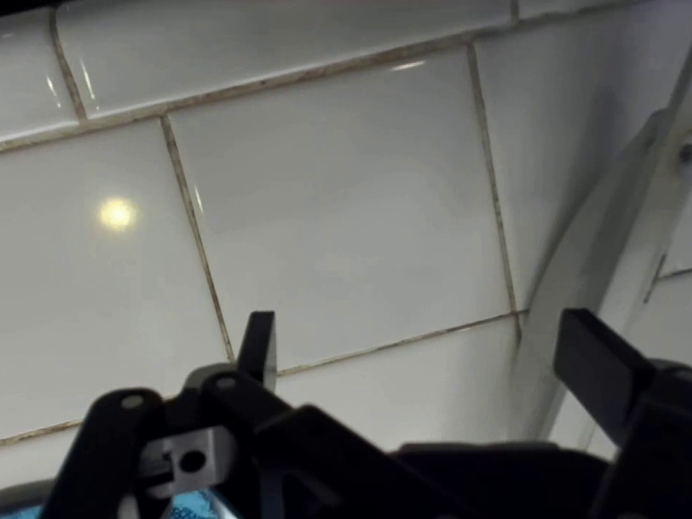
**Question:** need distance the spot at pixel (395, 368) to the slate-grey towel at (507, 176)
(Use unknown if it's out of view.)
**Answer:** unknown

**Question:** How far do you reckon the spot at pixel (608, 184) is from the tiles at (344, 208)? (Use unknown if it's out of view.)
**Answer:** 10.1 centimetres

